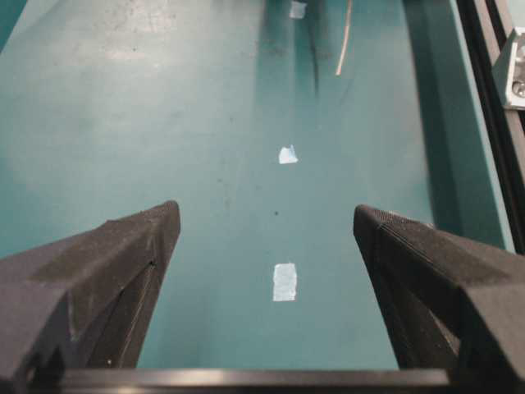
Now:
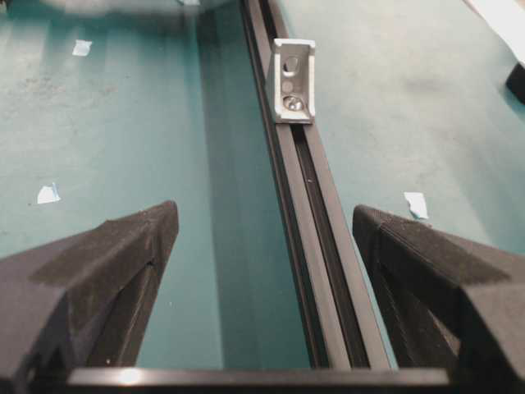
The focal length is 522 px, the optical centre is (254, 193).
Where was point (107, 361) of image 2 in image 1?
on the gripper
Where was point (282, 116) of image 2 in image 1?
[512, 103]
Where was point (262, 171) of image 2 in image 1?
[473, 145]
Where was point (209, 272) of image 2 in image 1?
hidden
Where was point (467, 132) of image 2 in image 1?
out of view
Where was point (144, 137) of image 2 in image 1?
[362, 102]
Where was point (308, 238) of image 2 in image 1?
out of view
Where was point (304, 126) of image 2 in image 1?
out of view
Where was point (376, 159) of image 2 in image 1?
out of view
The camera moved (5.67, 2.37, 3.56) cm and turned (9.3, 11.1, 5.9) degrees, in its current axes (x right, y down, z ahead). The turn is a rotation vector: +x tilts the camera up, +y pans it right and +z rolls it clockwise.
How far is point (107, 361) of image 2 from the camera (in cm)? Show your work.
Same point in image 1: it moves with the camera, so can't triangulate
Depth ≈ 12.5 cm
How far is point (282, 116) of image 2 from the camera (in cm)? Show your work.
Same point in image 1: (512, 103)
Lens distortion: small
Corrected for the turn = (512, 103) rotated by (-9.3, -11.1, -5.9) degrees = (387, 173)
Shift in x = 387 - 282 = 105 px
Pixels from centre = 387 - 254 = 133 px
Depth = (focal length · move right - pixels from centre · move ahead) / shift = (522 · 5.67 - 133 · 3.56) / 105 = (2959.74 - 473.48) / 105 = 2486.26 / 105 = 23.7 cm
